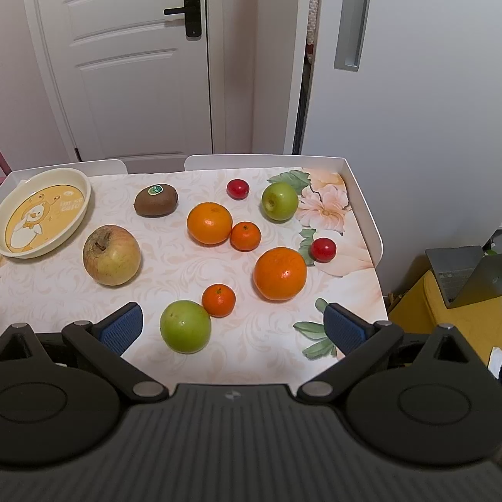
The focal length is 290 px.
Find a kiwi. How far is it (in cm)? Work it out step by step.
Position in the image: (155, 200)
Opposite edges: (134, 200), (178, 200)
Apparent span = 178 - 134 = 44 px
Physical span ≈ 6.1 cm
Depth = focal length × physical span / apparent span = 290 × 6.1 / 44 = 40.2 cm
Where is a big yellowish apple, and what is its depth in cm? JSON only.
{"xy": [111, 255], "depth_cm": 28.9}
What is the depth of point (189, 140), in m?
1.289
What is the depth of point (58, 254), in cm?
34.4
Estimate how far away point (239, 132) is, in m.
1.252
